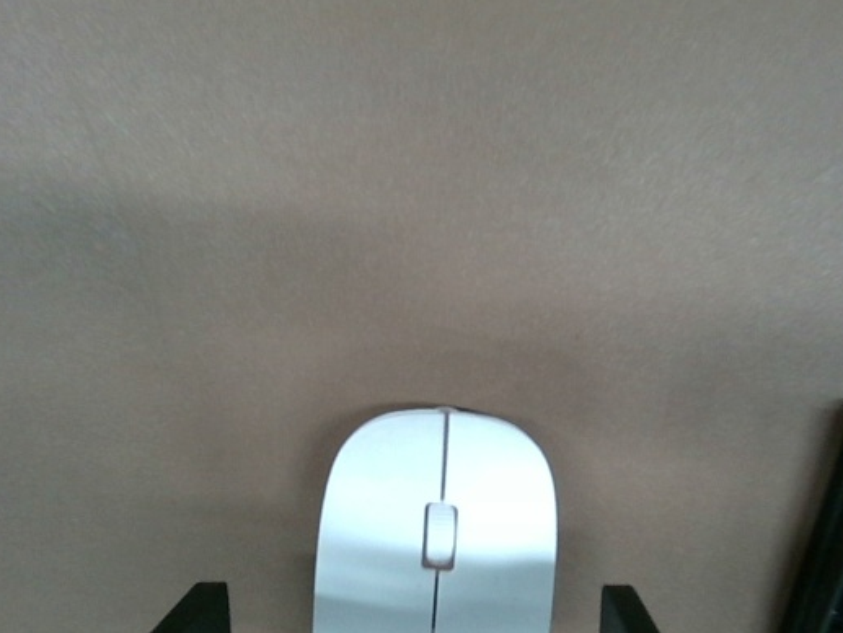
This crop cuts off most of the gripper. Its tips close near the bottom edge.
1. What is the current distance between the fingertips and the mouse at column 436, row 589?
1 inch.
